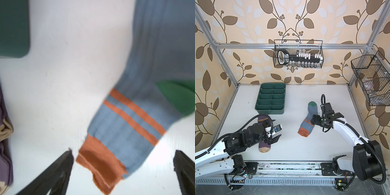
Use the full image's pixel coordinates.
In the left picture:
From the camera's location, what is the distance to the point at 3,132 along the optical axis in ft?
0.964

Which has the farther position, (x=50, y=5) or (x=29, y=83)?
(x=29, y=83)

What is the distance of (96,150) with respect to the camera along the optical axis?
0.189 metres

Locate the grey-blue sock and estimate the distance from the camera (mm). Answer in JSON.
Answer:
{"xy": [154, 83], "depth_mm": 131}

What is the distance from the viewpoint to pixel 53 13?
0.214 meters

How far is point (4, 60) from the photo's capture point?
0.295 m

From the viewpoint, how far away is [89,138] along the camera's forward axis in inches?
7.60

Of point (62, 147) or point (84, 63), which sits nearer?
point (84, 63)

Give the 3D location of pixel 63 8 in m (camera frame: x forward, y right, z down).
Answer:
(0.203, -0.056, -0.142)

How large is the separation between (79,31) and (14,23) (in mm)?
112

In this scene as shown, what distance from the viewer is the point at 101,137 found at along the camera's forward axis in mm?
182

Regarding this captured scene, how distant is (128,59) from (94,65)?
5.7cm

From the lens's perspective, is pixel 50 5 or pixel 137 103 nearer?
pixel 137 103

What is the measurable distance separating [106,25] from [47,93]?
15.9 centimetres

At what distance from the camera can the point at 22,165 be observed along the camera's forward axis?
0.307 metres

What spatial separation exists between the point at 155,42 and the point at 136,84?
5.5cm

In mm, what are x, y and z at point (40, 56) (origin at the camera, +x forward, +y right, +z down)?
(241, -104, -73)

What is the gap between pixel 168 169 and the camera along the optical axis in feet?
0.465
